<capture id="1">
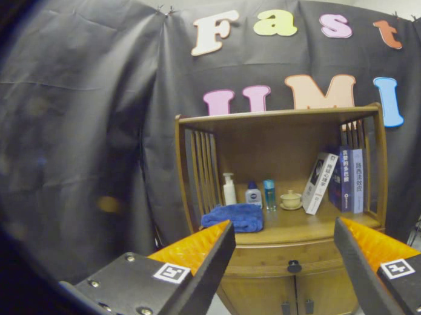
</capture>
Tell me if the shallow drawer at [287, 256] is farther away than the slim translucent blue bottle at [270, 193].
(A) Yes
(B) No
B

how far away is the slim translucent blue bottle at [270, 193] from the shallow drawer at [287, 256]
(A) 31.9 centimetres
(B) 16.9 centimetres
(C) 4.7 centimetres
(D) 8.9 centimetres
A

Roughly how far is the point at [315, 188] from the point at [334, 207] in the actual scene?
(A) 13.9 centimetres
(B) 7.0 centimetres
A

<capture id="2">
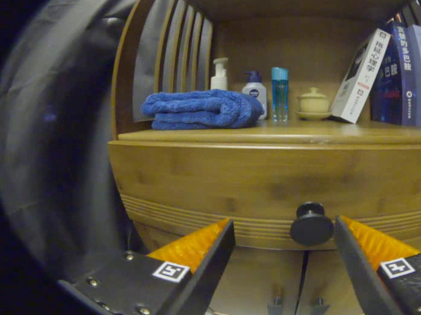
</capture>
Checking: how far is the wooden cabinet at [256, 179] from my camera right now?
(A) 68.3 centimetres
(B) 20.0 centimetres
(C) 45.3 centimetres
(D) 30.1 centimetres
B

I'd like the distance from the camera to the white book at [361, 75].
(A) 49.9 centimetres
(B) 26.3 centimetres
B

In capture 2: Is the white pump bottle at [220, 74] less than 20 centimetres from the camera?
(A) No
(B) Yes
A

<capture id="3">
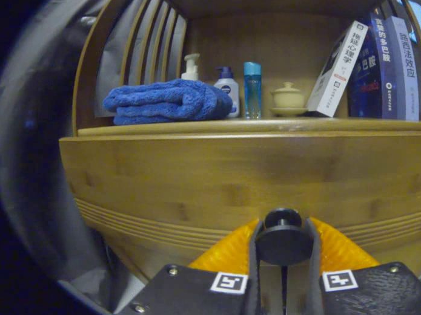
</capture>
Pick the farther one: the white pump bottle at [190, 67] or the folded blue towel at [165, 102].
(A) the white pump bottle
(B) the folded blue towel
A

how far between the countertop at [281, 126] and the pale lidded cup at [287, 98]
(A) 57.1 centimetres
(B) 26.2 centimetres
B

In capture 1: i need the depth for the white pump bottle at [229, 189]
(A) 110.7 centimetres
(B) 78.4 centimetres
B

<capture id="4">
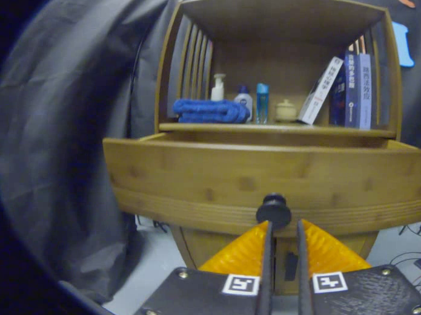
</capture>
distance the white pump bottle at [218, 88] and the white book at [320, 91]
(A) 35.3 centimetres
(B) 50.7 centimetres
A

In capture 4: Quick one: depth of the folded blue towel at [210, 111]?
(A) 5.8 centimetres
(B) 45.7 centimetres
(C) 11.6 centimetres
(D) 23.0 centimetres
B

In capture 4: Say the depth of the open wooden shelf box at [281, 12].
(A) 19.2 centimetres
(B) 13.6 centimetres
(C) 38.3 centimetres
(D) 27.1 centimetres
C

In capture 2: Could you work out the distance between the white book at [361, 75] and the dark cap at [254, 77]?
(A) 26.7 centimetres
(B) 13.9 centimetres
A

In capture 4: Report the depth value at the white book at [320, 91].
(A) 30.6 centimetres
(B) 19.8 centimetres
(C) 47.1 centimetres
C

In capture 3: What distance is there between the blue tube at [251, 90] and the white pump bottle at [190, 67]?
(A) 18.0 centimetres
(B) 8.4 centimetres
A

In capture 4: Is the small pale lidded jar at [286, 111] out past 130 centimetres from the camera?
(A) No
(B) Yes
A

